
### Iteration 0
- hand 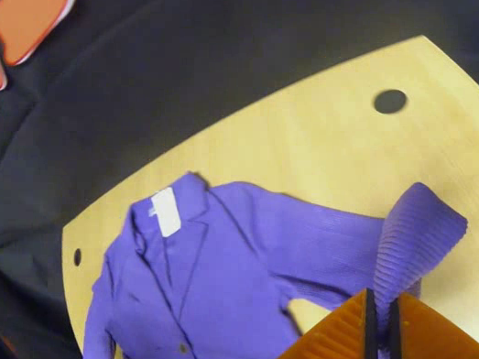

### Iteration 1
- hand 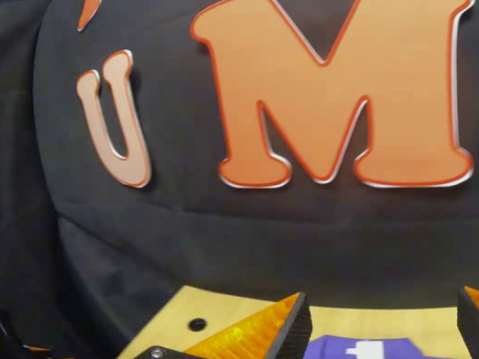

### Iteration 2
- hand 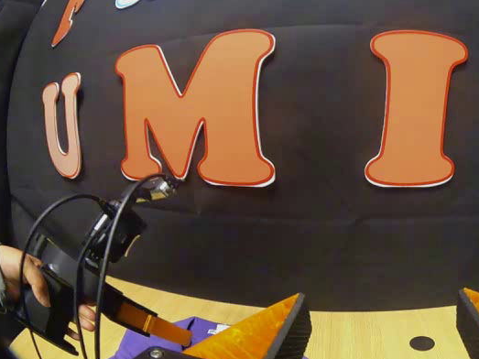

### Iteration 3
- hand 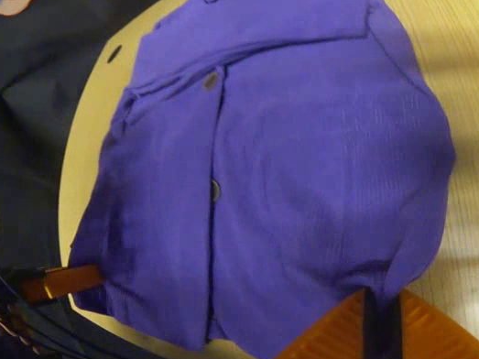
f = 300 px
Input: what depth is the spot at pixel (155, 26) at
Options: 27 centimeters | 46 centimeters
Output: 46 centimeters
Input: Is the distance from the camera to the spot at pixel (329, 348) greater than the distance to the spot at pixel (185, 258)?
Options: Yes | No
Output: No
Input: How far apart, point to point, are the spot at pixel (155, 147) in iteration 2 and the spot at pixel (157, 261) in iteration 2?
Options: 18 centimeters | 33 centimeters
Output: 33 centimeters
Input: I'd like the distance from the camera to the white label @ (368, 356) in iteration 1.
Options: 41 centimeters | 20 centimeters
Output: 41 centimeters
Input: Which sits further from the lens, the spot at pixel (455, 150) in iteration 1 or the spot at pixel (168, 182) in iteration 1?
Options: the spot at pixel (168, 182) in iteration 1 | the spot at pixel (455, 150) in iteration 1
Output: the spot at pixel (168, 182) in iteration 1
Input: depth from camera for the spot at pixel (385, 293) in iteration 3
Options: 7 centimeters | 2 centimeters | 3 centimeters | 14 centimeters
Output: 14 centimeters
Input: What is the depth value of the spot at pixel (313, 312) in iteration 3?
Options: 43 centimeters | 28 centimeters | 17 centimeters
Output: 17 centimeters
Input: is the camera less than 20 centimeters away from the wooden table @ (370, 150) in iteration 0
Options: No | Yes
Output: No
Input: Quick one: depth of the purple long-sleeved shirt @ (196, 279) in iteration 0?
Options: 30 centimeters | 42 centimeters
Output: 42 centimeters
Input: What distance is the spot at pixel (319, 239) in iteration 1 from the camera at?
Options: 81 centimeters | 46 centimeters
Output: 46 centimeters
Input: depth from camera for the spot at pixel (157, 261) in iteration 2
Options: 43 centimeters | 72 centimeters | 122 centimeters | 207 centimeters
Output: 72 centimeters
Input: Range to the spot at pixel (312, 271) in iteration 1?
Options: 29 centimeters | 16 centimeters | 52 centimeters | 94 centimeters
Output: 52 centimeters
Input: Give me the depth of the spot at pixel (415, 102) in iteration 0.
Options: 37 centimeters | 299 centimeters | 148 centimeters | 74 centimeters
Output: 37 centimeters
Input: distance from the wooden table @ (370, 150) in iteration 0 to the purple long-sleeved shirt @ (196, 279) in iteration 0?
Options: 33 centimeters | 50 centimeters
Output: 33 centimeters
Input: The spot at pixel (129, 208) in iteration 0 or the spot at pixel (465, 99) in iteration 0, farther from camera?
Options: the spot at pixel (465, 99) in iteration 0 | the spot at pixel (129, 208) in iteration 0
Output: the spot at pixel (129, 208) in iteration 0
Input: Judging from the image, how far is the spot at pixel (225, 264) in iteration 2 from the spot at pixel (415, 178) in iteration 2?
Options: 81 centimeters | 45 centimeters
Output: 45 centimeters
